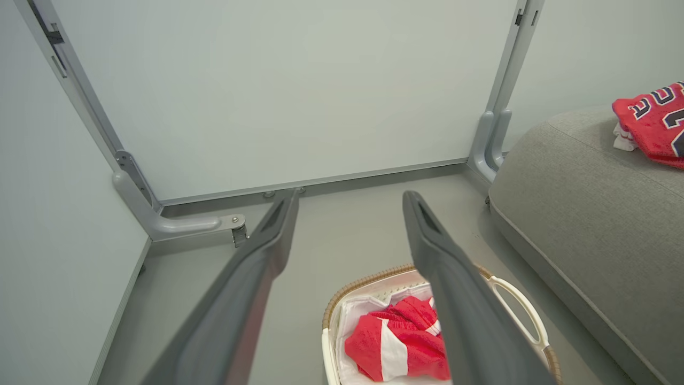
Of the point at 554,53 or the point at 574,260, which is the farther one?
the point at 554,53

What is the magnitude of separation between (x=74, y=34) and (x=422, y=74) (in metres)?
0.72

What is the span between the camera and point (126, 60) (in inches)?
19.25

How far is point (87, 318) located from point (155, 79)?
445 mm

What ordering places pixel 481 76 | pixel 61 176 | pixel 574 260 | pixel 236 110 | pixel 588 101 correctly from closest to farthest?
pixel 61 176
pixel 574 260
pixel 236 110
pixel 481 76
pixel 588 101

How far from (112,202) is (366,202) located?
59.8 centimetres

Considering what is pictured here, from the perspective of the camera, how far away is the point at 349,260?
630 millimetres

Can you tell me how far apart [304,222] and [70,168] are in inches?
19.13

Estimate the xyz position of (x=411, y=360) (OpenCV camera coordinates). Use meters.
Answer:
(0.098, 0.249, 0.359)

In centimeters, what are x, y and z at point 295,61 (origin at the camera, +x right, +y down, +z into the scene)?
(-10.1, -26.6, 56.4)

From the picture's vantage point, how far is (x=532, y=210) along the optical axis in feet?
1.67

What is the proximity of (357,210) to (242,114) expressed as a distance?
0.40m

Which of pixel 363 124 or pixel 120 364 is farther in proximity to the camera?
pixel 363 124

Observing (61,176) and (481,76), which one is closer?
(61,176)

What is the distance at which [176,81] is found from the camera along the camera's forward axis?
0.53 m

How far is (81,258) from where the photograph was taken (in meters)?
0.39

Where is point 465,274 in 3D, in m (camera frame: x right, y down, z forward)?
(0.033, 0.025, 0.069)

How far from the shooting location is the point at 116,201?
1.601 ft

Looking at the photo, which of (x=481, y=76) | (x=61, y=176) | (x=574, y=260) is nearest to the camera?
(x=61, y=176)

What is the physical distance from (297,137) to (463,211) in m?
0.52

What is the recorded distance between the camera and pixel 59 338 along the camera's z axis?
1.065 ft

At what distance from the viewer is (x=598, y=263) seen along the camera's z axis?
400 mm

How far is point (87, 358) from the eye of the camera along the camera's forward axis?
0.36 meters
